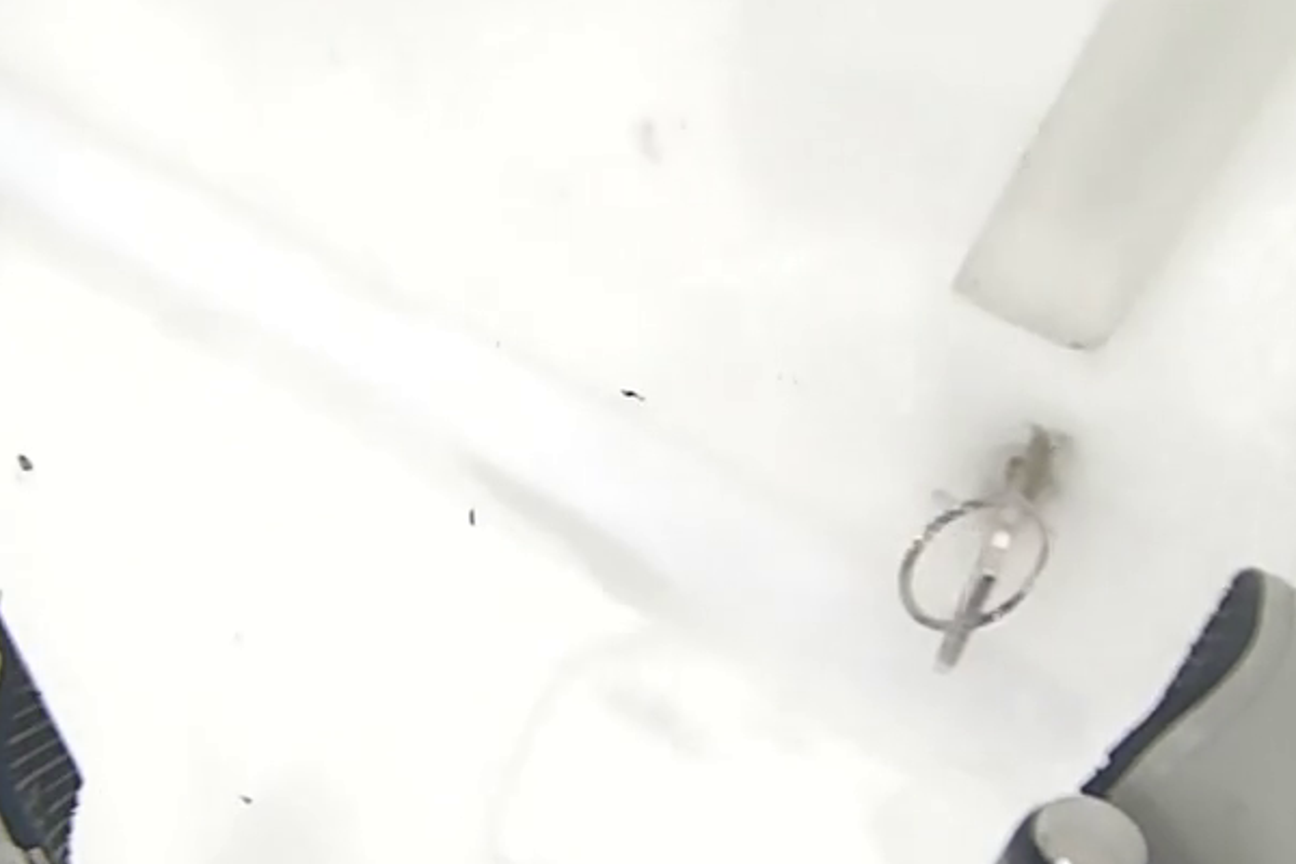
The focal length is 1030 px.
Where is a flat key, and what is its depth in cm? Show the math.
Location: (983, 569)
Endpoints: (955, 499), (1033, 585)
Size in the image = √((1033 - 955)² + (585 - 499)²) = 116 px
Real size ≈ 1.7 cm
Distance = focal length × real size / size in the image = 1030 × 1.7 / 116 = 15.1 cm
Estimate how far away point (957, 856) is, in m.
0.202
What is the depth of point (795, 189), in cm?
14.8
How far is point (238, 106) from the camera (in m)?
0.175
